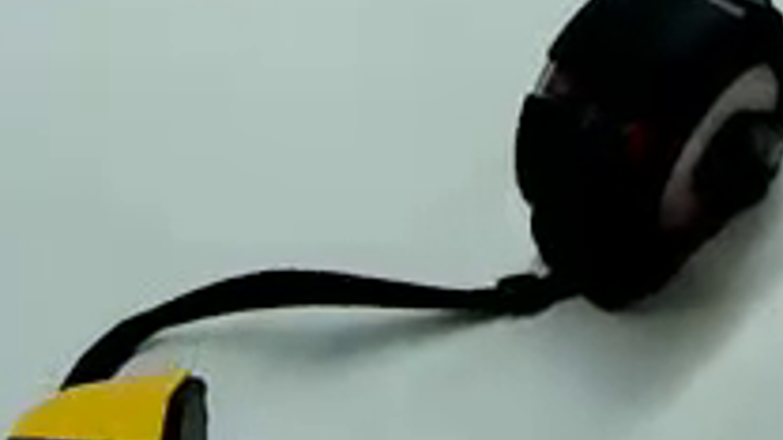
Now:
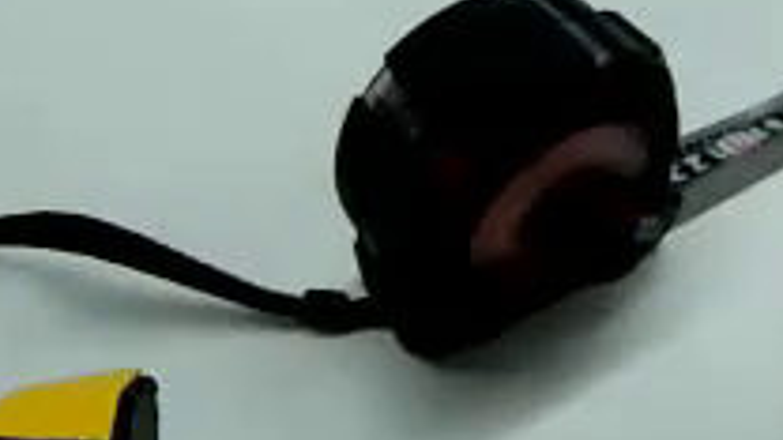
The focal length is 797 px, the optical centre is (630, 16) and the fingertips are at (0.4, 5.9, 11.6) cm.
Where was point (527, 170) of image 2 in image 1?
[698, 126]
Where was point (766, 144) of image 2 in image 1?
out of view
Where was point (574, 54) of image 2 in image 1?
[715, 16]
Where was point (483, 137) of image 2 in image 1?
[659, 105]
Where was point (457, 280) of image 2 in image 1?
[646, 236]
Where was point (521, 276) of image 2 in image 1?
[695, 222]
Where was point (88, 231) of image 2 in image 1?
[275, 284]
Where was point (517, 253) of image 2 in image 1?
[693, 203]
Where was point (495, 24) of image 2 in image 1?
[640, 5]
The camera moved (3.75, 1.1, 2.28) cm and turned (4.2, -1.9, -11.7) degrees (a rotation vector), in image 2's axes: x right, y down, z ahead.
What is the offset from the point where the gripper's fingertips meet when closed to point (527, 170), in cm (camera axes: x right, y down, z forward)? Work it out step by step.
In image 1: (698, 126)
Lens distortion: small
Without the rotation = (698, 126) rotated by (-4.2, 1.9, 11.7) degrees = (695, 201)
Shift in x = 695 − 527 = 168 px
Pixels from centre = 695 − 630 = 65 px
Depth = (focal length × move right − pixels from centre × move ahead) ÷ shift = (797 × 3.75 − 65 × 2.28) ÷ 168 = (2988.75 − 148.2) ÷ 168 = 2840.55 ÷ 168 = 16.9 cm
Right of the camera = (x − centre x) × depth ÷ focal length = (527 − 630) × 16.9 ÷ 797 = -2.2 cm
Down from the camera = (y − centre y) × depth ÷ focal length = (170 − 16) × 16.9 ÷ 797 = 3.3 cm
Offset = (right, down, depth) − fingertips = (-2.2, 3.3, 16.9) − (0.4, 5.9, 11.6) = (-2.6, -2.6, 5.3) cm
Would the fingertips close on that exact spot? no
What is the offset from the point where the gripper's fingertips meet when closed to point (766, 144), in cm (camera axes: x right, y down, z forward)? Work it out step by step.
In image 1: out of view, so can't triangulate
Depth by eye ≈ 27.5 cm
Right of the camera = (x − centre x) × depth ÷ focal length = (766 − 630) × 27.5 ÷ 797 = 4.7 cm
Down from the camera = (y − centre y) × depth ÷ focal length = (144 − 16) × 27.5 ÷ 797 = 4.4 cm
Offset = (right, down, depth) − fingertips = (4.7, 4.4, 27.5) − (0.4, 5.9, 11.6) = (4.3, -1.5, 15.9) cm
Would the fingertips close on that exact spot? no
